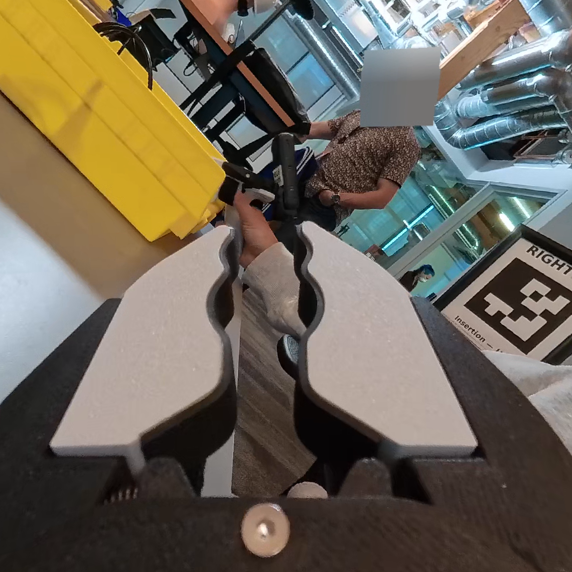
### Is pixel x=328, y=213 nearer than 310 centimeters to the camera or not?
Yes

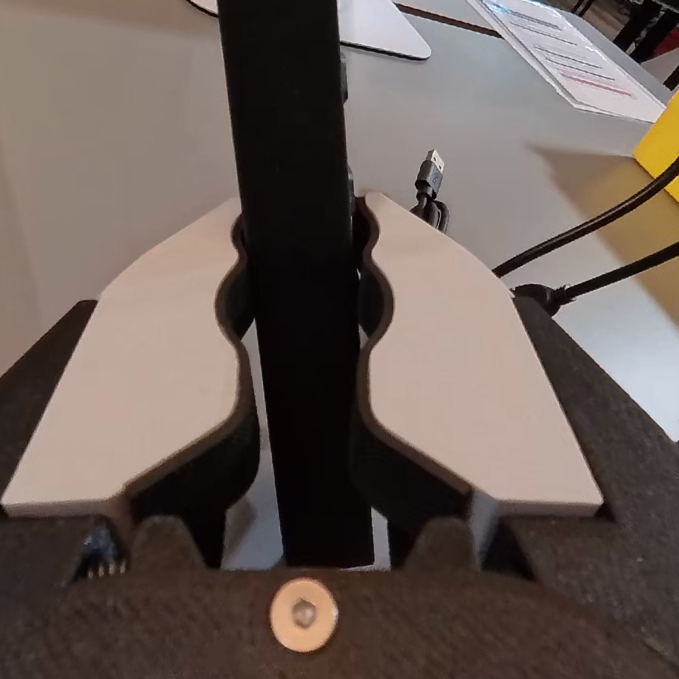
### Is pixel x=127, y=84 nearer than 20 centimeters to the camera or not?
No

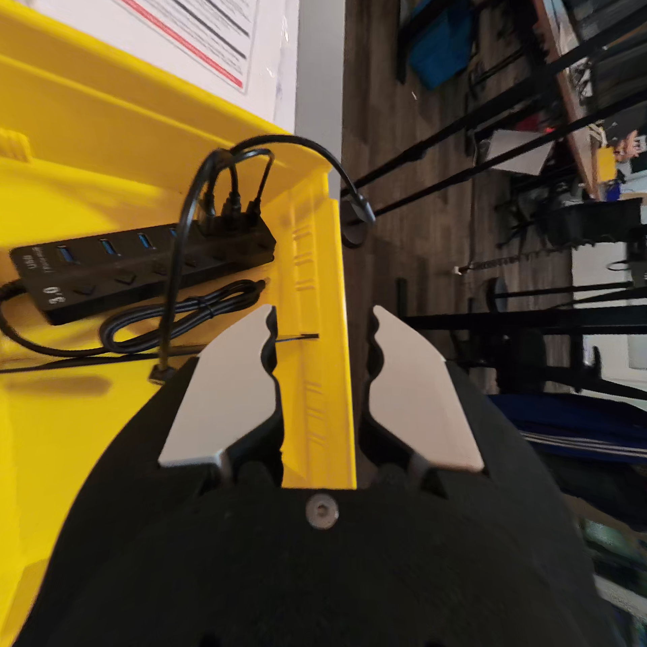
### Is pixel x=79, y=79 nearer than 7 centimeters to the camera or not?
No

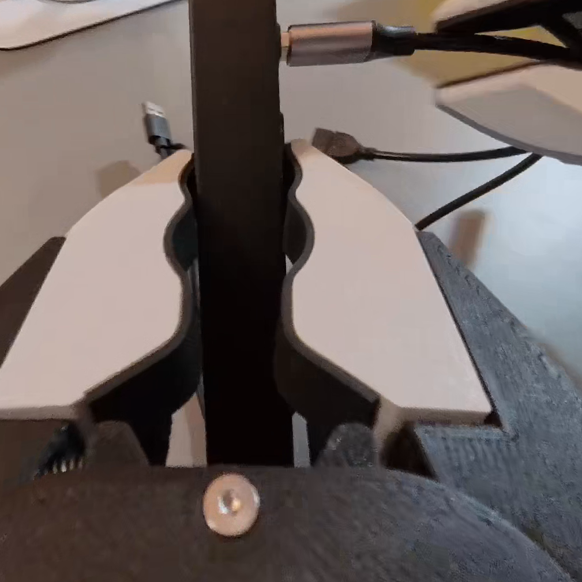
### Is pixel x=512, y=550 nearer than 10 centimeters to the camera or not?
Yes

